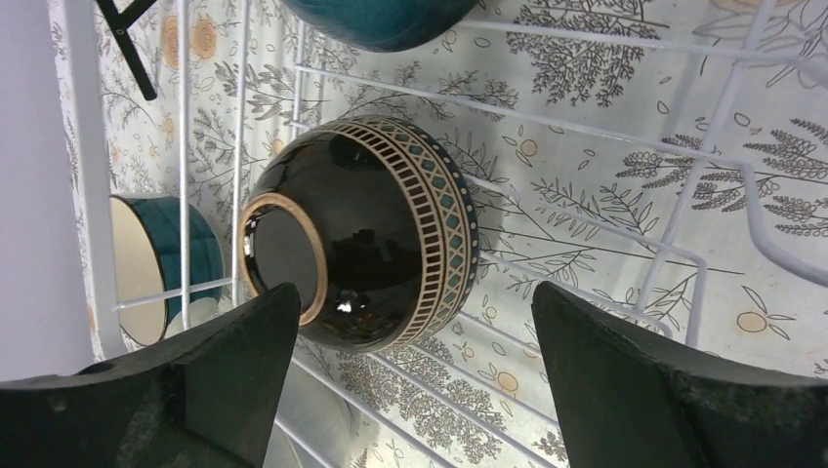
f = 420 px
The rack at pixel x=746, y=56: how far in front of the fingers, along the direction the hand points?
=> About 5.5 cm, forward only.
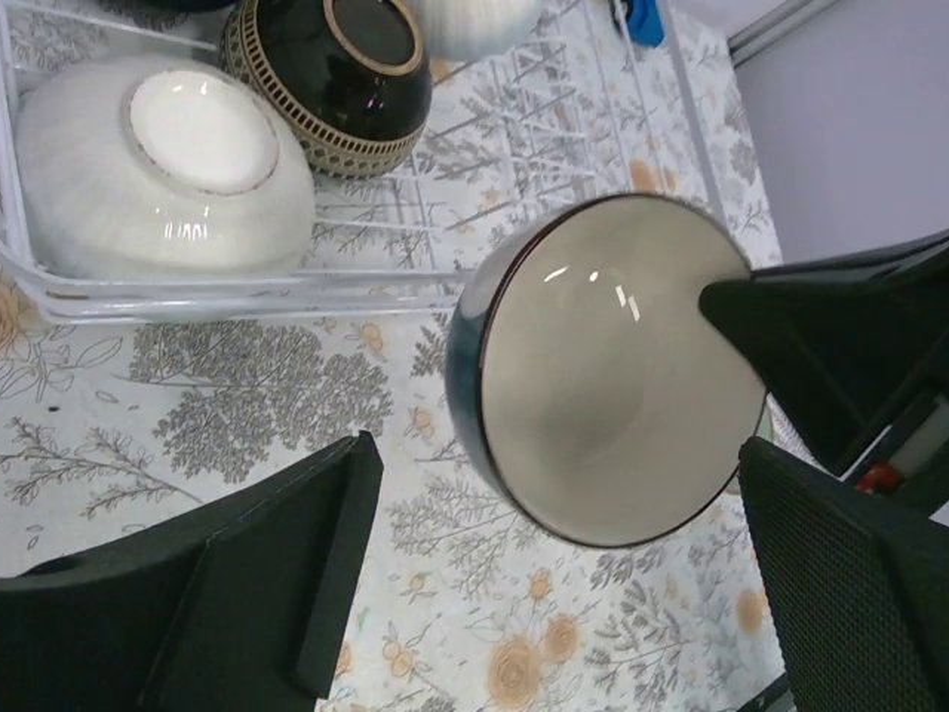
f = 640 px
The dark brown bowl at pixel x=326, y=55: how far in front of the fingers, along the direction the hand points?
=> About 22.8 cm, forward only.
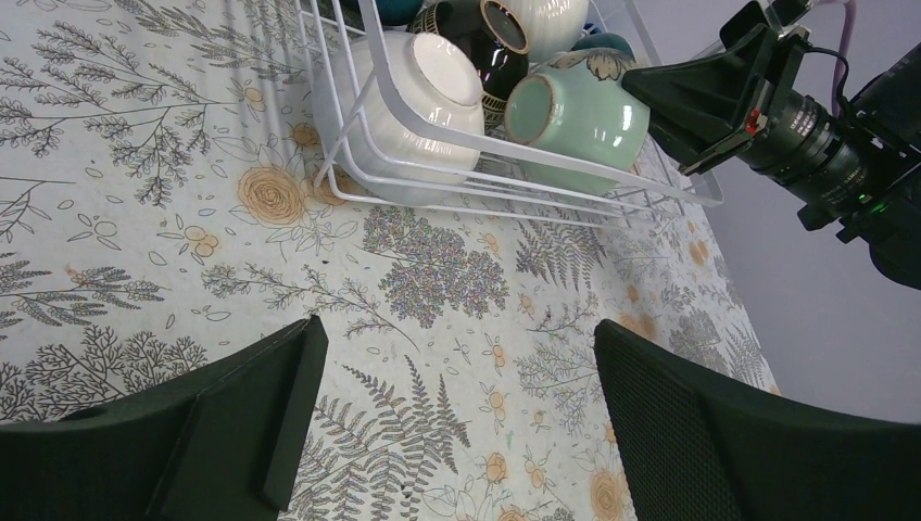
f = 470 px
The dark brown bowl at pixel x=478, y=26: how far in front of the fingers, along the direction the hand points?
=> About 27.6 cm, forward only.
